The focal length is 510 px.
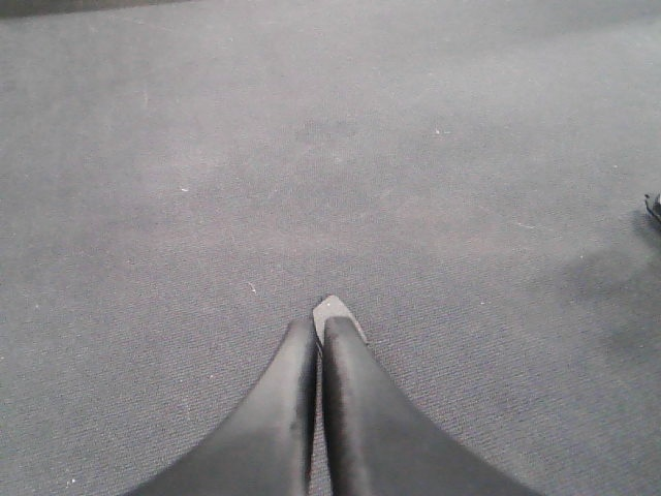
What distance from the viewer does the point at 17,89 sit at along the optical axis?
23.53 inches

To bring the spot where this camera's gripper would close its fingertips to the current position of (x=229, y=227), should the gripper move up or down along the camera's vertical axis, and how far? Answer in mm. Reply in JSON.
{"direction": "up", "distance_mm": 29}

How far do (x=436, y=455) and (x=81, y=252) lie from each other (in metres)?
0.42

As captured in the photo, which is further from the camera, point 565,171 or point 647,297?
point 565,171

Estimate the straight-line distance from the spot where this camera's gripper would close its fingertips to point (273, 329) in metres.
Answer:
0.27

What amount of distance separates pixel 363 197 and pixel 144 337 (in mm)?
225

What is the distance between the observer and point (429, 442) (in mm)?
69

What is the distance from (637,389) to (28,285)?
453 millimetres

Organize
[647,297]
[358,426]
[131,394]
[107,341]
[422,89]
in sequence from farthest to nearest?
[422,89] > [647,297] > [107,341] > [131,394] > [358,426]

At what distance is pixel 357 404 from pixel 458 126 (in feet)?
1.69

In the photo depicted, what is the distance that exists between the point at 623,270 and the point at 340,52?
42.4 centimetres

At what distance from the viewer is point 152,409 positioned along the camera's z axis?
337 mm

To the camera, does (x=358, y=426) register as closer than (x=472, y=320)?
Yes

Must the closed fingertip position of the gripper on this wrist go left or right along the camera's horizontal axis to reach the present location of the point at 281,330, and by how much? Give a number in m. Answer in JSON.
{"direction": "left", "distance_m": 0.026}

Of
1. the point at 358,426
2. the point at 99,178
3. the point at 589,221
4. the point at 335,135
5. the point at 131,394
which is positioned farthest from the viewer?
the point at 335,135

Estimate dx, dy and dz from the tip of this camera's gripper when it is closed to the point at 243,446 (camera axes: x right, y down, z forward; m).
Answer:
(-0.010, -0.001, -0.052)

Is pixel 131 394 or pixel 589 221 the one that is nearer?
pixel 131 394

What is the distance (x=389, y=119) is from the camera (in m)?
0.56

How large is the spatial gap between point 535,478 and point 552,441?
0.091 feet

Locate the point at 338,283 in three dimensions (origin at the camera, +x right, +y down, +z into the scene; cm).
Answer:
(1.7, 4.6, 40.8)

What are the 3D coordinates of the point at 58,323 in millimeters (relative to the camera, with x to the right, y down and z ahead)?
(-191, 72, 381)

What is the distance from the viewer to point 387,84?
61.4cm

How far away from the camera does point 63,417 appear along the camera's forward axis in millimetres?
333

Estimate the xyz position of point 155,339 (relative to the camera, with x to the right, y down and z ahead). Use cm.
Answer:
(-11.7, 8.2, 37.3)

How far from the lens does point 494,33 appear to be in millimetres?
707

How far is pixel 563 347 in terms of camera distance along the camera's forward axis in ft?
1.22

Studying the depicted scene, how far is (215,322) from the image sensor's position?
0.38 metres
